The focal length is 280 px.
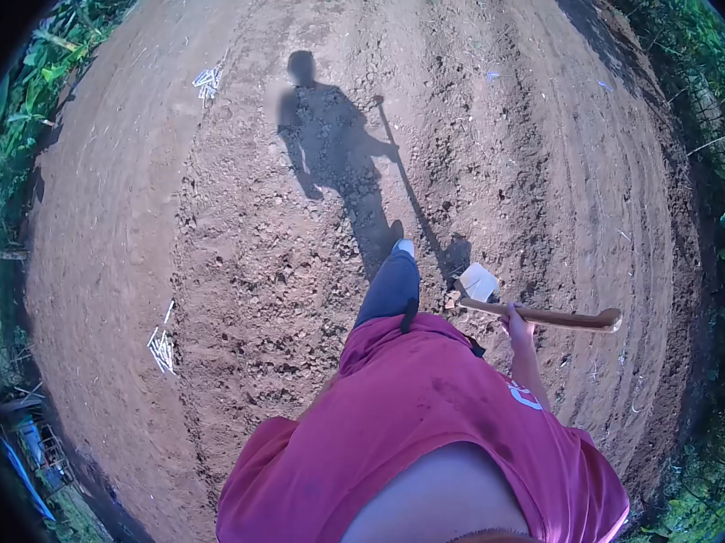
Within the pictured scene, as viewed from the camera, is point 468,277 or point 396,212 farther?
point 396,212

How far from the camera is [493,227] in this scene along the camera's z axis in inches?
54.49

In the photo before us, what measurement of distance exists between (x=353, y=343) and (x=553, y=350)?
127.9cm

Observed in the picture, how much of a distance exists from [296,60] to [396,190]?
1.15 meters

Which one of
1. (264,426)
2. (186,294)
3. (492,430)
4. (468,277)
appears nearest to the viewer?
(492,430)

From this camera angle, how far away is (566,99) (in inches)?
48.76

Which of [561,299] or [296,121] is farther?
[296,121]

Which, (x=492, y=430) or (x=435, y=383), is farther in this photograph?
(x=435, y=383)

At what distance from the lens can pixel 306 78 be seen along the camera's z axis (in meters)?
1.41

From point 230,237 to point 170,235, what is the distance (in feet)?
1.81

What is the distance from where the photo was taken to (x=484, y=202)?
1.36m

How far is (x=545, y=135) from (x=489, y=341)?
127.6cm

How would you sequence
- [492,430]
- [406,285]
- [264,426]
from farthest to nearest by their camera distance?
[406,285], [264,426], [492,430]

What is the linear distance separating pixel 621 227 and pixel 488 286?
114.0 centimetres

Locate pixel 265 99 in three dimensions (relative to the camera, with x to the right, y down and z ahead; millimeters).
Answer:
(-648, -1110, 1480)

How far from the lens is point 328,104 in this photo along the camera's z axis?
144.3 centimetres

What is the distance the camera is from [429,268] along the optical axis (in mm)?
1366

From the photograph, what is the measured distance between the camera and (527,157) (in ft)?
4.36

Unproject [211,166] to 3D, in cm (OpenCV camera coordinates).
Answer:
(-90.9, -62.5, 140.8)

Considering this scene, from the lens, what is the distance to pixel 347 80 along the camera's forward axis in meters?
1.39

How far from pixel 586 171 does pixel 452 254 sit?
1.12 m

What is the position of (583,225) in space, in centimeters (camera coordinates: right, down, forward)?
(130.2, -28.8, 125.5)

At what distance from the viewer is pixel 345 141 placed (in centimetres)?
139.7
